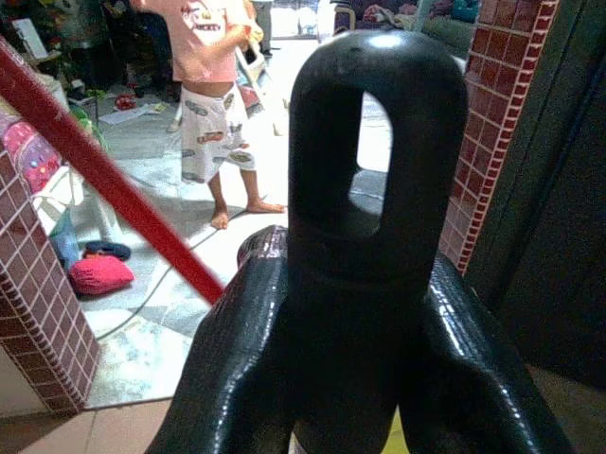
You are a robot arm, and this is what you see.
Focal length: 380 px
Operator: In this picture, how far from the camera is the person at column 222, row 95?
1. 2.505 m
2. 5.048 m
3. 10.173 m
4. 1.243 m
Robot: 4
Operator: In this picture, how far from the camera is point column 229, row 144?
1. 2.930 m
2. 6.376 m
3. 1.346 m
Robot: 3
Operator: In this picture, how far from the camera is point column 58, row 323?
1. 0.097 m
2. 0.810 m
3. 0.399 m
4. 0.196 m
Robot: 2
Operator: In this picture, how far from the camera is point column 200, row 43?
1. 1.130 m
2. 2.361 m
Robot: 1
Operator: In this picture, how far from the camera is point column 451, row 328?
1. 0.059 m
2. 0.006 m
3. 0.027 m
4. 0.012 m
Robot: 1
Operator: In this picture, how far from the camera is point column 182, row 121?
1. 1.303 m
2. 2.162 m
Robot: 1
